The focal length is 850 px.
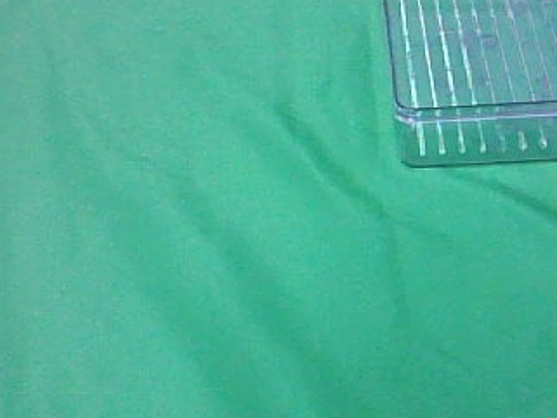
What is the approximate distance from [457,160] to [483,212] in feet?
0.11

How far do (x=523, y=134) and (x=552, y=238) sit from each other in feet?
0.18

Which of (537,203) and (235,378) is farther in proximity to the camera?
(537,203)

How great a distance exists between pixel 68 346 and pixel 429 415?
0.17m

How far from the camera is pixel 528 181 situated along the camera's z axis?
441 millimetres

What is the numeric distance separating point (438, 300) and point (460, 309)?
0.01 meters

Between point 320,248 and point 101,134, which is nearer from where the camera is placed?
point 320,248

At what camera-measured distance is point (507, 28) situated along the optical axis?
0.51 metres

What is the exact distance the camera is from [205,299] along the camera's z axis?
0.41 m

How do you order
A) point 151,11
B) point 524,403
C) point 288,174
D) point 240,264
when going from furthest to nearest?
point 151,11, point 288,174, point 240,264, point 524,403

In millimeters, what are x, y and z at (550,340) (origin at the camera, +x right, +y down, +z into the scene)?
(123, 60, 385)

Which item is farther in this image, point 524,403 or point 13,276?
point 13,276

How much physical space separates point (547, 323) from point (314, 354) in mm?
108

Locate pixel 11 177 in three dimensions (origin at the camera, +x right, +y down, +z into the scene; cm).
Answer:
(-14.2, -1.7, 46.7)

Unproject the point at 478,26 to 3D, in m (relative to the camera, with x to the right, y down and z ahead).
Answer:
(0.122, -0.112, 0.515)

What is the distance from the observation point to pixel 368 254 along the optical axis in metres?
0.42

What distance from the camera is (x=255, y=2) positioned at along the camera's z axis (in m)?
0.54

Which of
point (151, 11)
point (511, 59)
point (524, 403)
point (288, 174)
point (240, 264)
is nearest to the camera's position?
point (524, 403)

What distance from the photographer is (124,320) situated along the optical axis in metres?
0.41

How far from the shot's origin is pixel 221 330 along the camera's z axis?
1.316ft

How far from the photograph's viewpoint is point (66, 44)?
1.738 feet

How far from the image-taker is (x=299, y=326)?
399 millimetres

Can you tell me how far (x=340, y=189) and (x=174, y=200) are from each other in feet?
0.29
